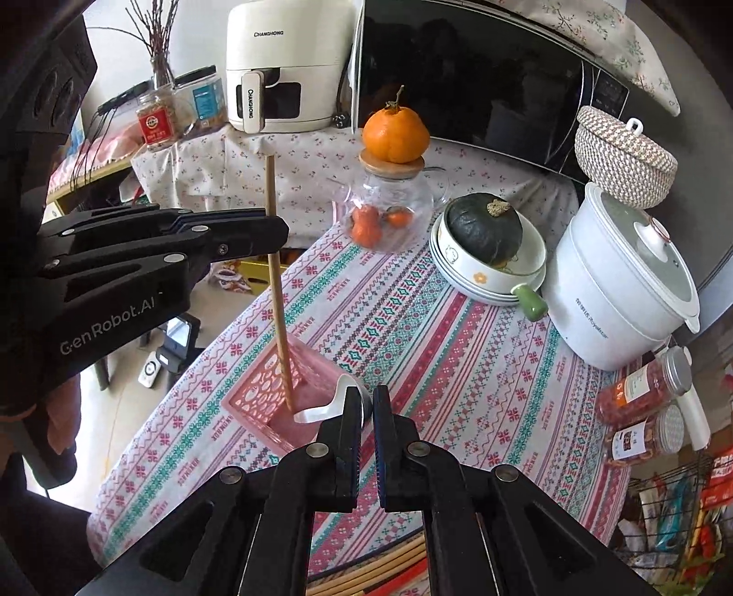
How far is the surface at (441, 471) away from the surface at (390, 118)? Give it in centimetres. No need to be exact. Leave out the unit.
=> 33
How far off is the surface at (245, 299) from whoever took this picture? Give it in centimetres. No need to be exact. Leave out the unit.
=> 70
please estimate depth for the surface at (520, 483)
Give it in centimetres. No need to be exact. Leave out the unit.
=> 6
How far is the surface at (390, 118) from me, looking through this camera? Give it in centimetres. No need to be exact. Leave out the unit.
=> 25
